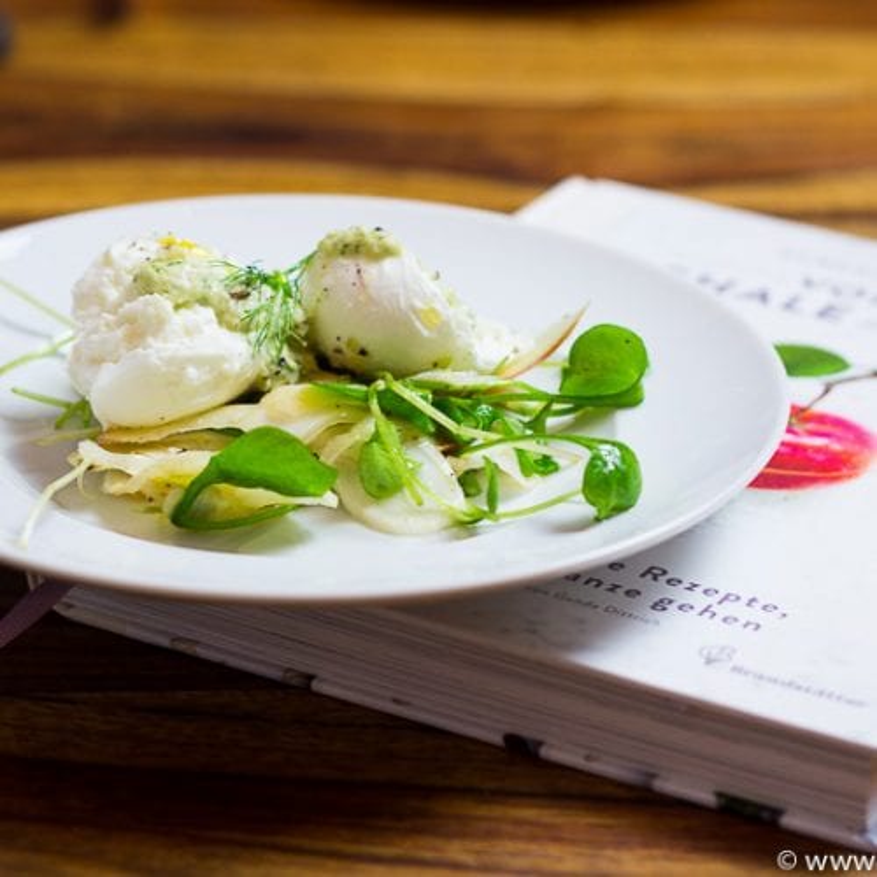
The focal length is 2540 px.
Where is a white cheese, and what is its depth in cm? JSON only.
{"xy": [155, 339], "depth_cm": 77.0}
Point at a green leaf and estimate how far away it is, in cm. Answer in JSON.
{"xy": [256, 470], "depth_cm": 73.7}
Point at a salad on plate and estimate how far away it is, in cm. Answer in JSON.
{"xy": [332, 390], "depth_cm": 77.8}
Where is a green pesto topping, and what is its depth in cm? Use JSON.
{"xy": [190, 283], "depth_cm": 78.0}
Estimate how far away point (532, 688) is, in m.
0.725
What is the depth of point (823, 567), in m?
0.780
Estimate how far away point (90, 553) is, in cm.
70.2
